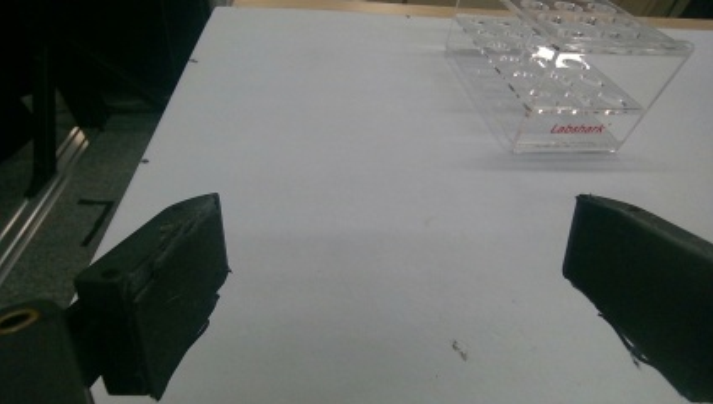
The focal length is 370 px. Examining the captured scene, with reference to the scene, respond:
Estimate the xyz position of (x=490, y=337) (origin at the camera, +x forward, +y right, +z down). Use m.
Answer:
(0.151, 0.056, 0.056)

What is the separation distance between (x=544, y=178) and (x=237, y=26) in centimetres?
30.0

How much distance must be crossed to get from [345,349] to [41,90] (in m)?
1.153

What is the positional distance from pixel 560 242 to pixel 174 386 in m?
0.186

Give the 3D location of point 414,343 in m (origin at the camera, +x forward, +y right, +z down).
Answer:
(0.146, 0.023, 0.057)

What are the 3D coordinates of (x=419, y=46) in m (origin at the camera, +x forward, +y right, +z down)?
(0.348, 0.060, -0.148)

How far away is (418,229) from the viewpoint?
18.8cm

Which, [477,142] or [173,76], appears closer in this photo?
[477,142]

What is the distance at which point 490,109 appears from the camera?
10.88 inches

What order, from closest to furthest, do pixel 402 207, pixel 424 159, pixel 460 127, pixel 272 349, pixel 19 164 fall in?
pixel 272 349 → pixel 402 207 → pixel 424 159 → pixel 460 127 → pixel 19 164

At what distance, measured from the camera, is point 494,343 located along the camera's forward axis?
0.149 metres

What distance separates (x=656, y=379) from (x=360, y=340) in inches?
4.68

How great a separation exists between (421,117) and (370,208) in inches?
3.91

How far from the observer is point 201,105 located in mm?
248

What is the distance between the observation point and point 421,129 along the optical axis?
0.822 feet

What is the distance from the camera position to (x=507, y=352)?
147 millimetres

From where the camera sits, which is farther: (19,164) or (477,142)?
(19,164)

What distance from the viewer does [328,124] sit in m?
0.245

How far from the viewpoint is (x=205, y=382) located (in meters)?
0.129

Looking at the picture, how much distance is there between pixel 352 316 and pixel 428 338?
3.2 cm

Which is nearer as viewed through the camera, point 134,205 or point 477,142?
point 134,205

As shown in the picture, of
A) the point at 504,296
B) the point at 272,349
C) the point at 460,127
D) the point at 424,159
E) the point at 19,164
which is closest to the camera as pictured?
the point at 272,349

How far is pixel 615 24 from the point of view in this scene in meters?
0.218
